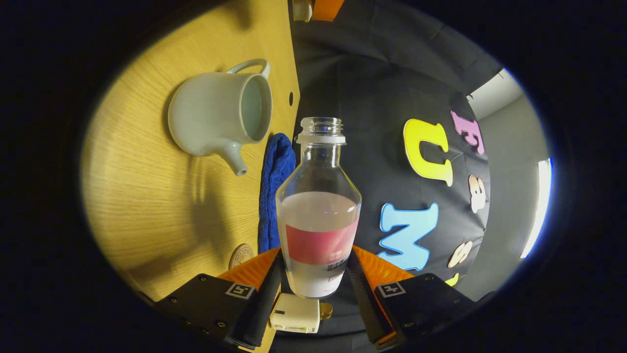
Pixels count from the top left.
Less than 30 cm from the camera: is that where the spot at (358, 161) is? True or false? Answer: false
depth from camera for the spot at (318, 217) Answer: Roughly 0.086 m.
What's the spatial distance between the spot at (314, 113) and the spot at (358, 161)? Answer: Roughly 0.292 m.
